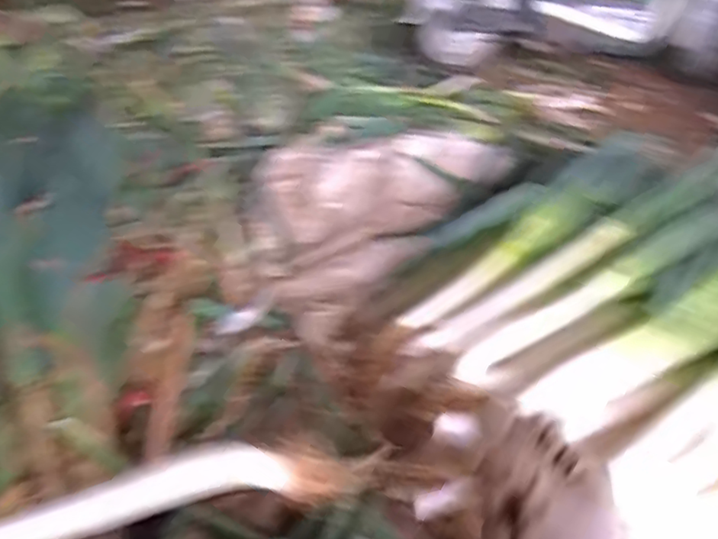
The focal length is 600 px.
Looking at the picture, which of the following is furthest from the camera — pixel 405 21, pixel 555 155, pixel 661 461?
pixel 405 21

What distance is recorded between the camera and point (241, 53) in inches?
76.35

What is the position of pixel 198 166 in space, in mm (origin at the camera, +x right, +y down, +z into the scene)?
(-393, -253, 1486)

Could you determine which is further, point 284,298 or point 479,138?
point 479,138

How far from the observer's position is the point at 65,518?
0.337 m

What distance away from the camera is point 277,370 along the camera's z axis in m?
1.136

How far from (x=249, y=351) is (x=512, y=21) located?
1.651 meters

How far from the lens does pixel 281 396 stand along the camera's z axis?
43.71 inches

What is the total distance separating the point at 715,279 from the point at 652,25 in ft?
5.035

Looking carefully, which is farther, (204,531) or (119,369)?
(119,369)

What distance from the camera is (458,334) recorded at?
1.008 m

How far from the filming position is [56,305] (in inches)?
44.94

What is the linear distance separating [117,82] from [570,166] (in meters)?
1.212

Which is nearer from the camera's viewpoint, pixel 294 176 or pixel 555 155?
pixel 555 155

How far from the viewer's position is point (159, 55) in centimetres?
177.0

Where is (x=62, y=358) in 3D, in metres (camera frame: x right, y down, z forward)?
(-0.490, 0.147, 1.012)

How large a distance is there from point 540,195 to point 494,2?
1.343 metres

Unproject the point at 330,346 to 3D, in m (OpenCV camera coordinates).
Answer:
(-0.054, 0.147, 1.154)

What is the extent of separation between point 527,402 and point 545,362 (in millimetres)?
95

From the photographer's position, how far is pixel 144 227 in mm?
1244

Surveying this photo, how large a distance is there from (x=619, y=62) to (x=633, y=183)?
4.081ft

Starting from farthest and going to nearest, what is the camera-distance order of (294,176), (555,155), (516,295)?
(294,176), (555,155), (516,295)

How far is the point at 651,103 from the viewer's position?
2.049m
